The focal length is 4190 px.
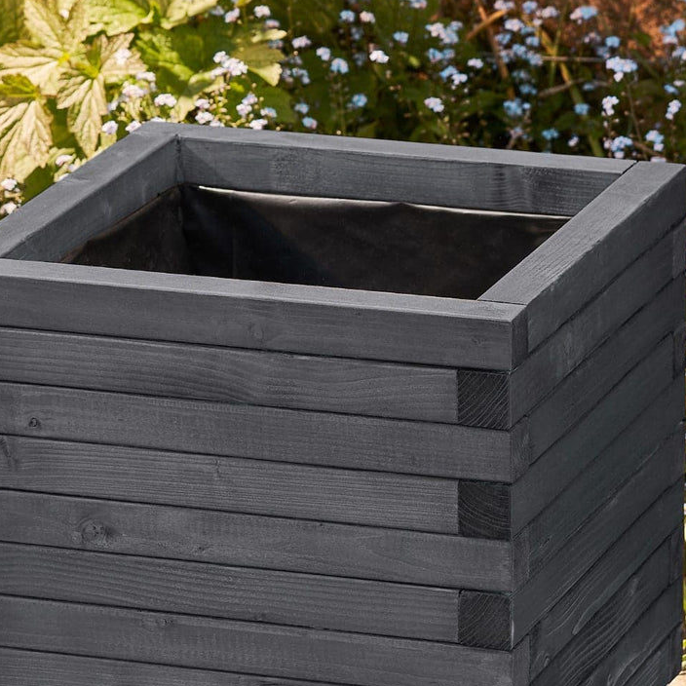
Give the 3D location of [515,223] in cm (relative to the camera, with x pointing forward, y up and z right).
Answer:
(594, 17, 25)

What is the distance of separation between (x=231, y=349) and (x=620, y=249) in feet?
2.21

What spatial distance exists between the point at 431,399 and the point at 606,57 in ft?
13.0

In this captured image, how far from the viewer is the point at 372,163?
6002 millimetres

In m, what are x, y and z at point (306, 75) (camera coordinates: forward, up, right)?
(8.51, 0.54, -0.07)

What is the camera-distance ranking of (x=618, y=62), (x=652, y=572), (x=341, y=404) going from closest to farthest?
1. (x=341, y=404)
2. (x=652, y=572)
3. (x=618, y=62)

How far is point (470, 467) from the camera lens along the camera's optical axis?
16.3 ft

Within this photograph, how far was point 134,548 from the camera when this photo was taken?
207 inches

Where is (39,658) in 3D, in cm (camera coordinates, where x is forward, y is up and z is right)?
(543, -41, -39)

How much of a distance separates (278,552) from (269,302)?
36 centimetres

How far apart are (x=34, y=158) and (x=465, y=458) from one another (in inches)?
105

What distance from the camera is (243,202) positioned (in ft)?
20.2

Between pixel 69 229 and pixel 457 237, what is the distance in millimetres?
604

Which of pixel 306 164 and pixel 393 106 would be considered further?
pixel 393 106

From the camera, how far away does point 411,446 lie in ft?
16.4

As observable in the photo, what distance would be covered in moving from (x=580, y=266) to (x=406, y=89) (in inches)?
135

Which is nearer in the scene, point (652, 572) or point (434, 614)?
point (434, 614)

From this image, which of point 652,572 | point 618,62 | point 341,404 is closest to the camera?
point 341,404

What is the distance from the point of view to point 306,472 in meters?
5.08

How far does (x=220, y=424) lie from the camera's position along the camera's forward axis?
16.8ft

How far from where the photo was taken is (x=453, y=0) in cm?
931

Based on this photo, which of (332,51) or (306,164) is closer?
(306,164)

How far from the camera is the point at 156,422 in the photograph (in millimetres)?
5152
